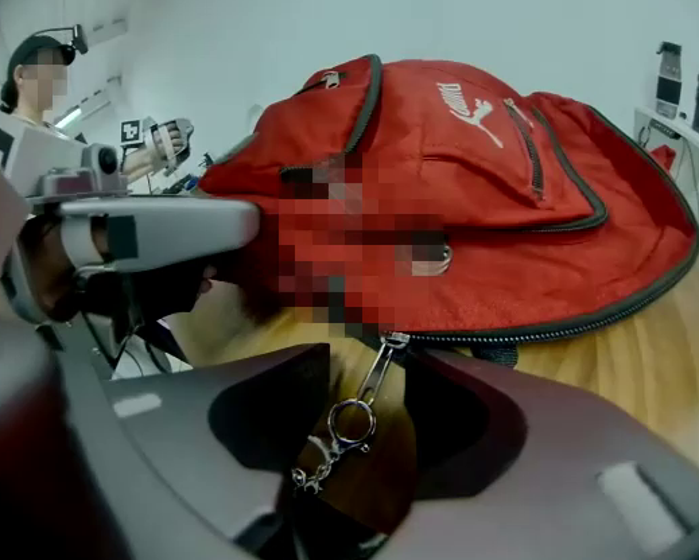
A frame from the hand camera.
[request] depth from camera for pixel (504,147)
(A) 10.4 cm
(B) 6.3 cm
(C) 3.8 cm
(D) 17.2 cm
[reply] A
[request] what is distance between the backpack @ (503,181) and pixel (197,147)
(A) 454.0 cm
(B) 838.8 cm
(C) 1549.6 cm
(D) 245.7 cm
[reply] D
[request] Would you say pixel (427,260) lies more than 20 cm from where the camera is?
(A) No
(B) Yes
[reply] A
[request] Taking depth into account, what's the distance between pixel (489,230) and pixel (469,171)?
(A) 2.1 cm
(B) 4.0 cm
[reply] B
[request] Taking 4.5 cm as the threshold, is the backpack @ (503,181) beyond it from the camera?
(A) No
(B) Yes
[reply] B
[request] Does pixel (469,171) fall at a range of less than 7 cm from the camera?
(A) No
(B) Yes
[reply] A
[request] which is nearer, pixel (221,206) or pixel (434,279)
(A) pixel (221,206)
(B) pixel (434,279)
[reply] A
